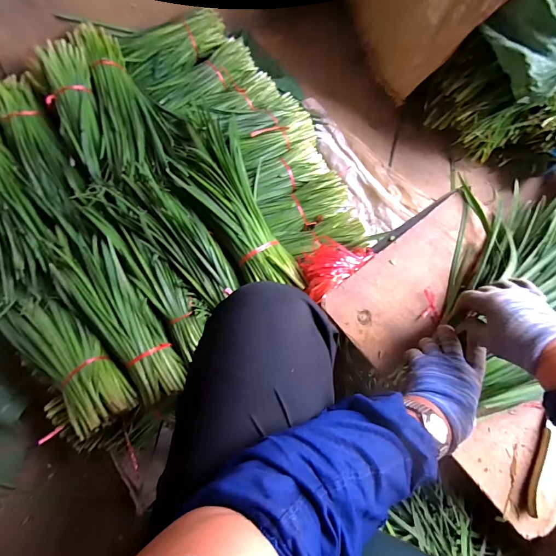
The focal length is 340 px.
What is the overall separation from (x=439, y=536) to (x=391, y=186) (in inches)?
29.32

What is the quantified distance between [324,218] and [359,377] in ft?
1.183

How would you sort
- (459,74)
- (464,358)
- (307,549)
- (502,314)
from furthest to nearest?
(459,74)
(464,358)
(502,314)
(307,549)

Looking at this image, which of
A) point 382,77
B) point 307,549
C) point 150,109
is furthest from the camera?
point 382,77

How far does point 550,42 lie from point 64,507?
4.531 feet

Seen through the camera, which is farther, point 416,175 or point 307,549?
point 416,175

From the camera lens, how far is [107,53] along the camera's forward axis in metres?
0.740

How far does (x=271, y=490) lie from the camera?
0.759 ft

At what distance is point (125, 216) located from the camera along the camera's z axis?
62.9 cm

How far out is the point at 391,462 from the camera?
0.304m

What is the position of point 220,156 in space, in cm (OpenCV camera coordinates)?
(-11.0, -23.3, 64.5)

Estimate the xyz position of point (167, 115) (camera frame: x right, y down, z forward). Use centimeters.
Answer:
(-23.8, -35.1, 72.8)

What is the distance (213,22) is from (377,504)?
101.0 centimetres

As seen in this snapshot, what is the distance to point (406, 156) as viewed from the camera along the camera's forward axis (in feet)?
3.014

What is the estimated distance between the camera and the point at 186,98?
2.591ft

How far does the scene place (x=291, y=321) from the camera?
33.2 centimetres

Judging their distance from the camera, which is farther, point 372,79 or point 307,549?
point 372,79

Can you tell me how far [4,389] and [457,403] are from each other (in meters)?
0.903

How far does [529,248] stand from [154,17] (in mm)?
972

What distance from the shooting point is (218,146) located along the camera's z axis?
656 mm

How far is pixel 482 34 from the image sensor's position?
71.3 cm

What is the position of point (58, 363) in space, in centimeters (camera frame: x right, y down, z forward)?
(-37.1, 14.5, 57.2)

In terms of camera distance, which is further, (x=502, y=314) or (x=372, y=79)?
(x=372, y=79)
